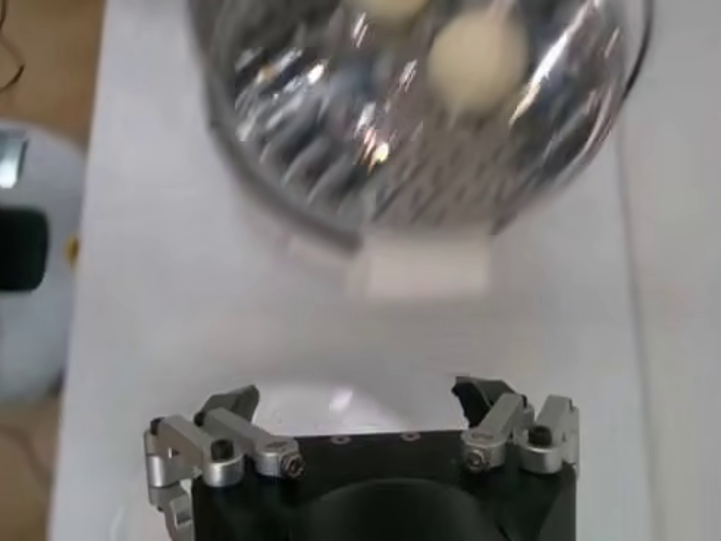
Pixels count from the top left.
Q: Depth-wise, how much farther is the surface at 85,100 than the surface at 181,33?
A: From the viewpoint, the surface at 85,100 is farther than the surface at 181,33 by approximately 28 inches.
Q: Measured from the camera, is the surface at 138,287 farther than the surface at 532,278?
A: no
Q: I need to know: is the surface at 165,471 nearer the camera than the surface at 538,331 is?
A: yes
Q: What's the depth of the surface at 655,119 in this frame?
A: From where the picture was taken, the surface at 655,119 is about 23 inches away.
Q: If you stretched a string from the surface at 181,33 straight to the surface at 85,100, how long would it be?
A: From the surface at 181,33 to the surface at 85,100 it is 36 inches.
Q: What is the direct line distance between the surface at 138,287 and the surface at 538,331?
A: A string stretched from the surface at 138,287 to the surface at 538,331 would measure 16 inches.
